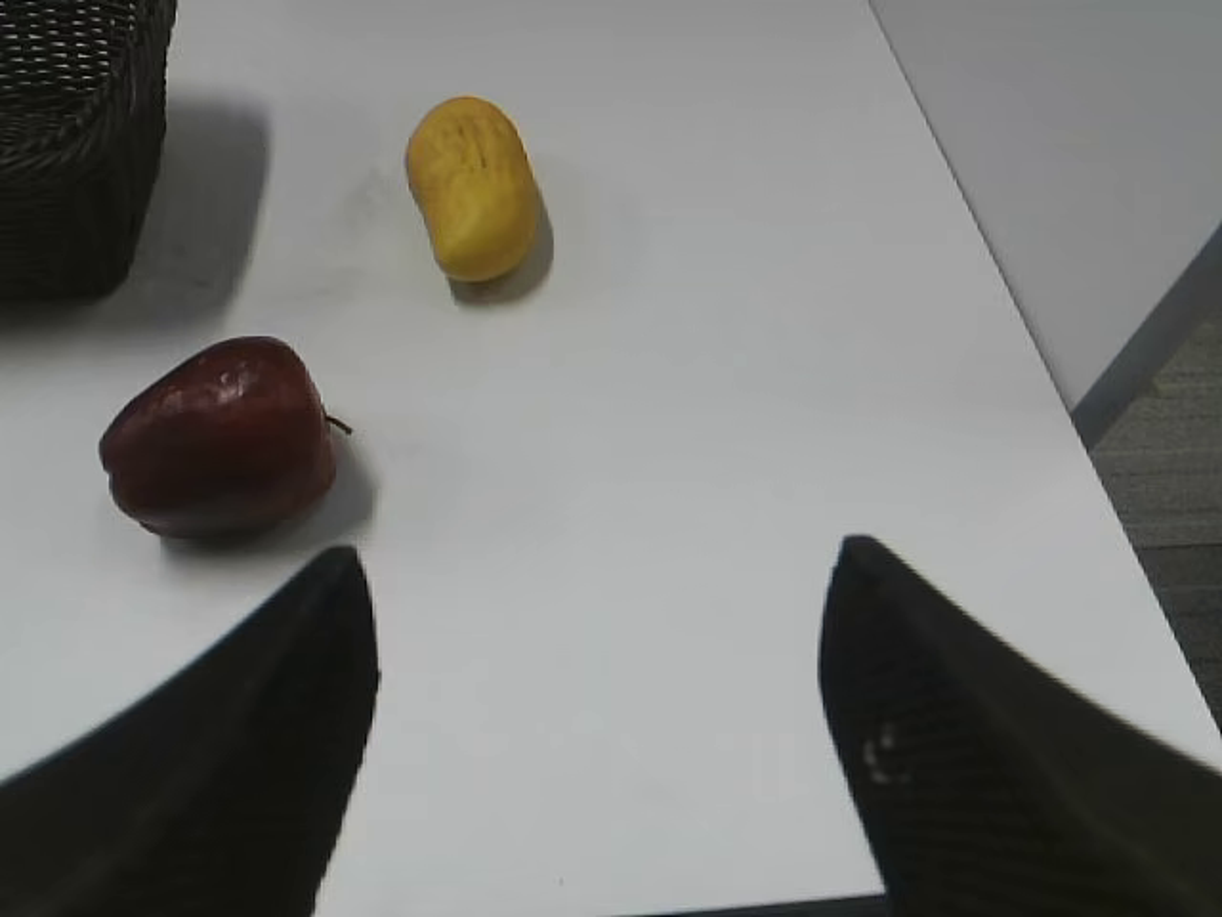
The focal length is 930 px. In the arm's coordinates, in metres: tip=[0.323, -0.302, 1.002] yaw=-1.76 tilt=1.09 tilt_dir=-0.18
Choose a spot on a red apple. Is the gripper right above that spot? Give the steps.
Red apple: at (220, 438)
Spot straight below the gripper: below the image
Error right in the image ≈ -0.144 m
Error up in the image ≈ 0.162 m
Image right, in the arm's axes = (cos(yaw), sin(yaw)) = (cos(-1.76), sin(-1.76)) = (-0.188, -0.982)
Image up, in the arm's axes = (-sin(yaw), cos(yaw)) = (0.982, -0.188)
Move = error right * image right + error up * image up = -0.144 * (-0.188, -0.982) + 0.162 * (0.982, -0.188) = (0.186, 0.111) m
New position = tip + move = (0.323, -0.302) + (0.186, 0.111) = (0.509, -0.191) m
Length of the move = sqrt(0.186^2 + 0.111^2) = 0.217 m
Lined up (within 0.02 m)? 0.217 >= 0.02, so no
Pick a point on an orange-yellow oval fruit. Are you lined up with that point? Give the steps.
Orange-yellow oval fruit: at (474, 186)
Spot straight below the gripper: below the image
Error right in the image ≈ -0.062 m
Error up in the image ≈ 0.330 m
Image right, in the arm's axes = (cos(yaw), sin(yaw)) = (cos(-1.76), sin(-1.76)) = (-0.188, -0.982)
Image up, in the arm's axes = (-sin(yaw), cos(yaw)) = (0.982, -0.188)
Move = error right * image right + error up * image up = -0.062 * (-0.188, -0.982) + 0.330 * (0.982, -0.188) = (0.336, -0.001) m
New position = tip + move = (0.323, -0.302) + (0.336, -0.001) = (0.659, -0.303) m
Length of the move = sqrt(0.336^2 + (-0.001)^2) = 0.336 m
Lined up (within 0.02 m)? 0.336 >= 0.02, so no
